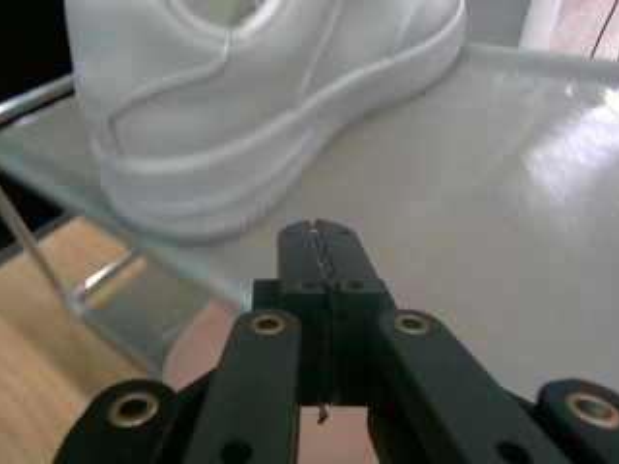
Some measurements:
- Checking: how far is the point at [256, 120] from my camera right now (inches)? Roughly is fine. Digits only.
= 6
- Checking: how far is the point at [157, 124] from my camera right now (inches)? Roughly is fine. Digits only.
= 6
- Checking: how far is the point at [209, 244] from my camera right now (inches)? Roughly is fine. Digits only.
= 7
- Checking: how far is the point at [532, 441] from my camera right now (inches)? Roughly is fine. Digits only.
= 2
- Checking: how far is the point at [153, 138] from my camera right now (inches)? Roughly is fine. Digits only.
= 6
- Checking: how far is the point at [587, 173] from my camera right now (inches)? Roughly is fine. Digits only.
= 8
